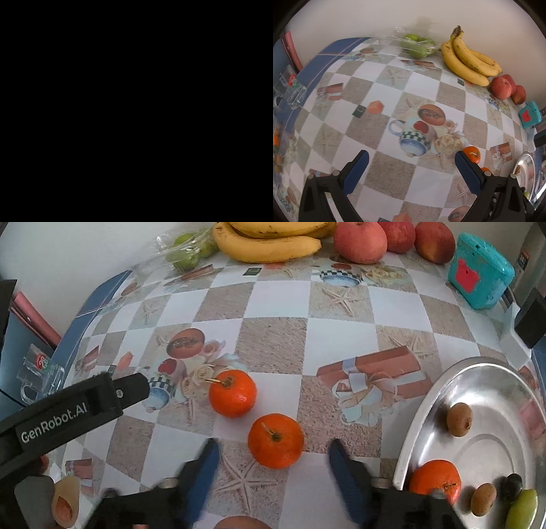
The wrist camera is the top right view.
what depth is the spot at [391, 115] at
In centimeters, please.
Approximately 17.9 cm.
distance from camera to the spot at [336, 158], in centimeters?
Roughly 13.5 cm from the viewpoint.
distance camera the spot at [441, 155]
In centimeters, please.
That's 15.9 cm.
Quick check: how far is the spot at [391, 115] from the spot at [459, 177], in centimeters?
The distance is about 16.0 cm.
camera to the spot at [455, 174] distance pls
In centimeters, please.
That's 14.8 cm.
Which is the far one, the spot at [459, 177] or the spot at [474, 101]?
The spot at [474, 101] sits farther back.
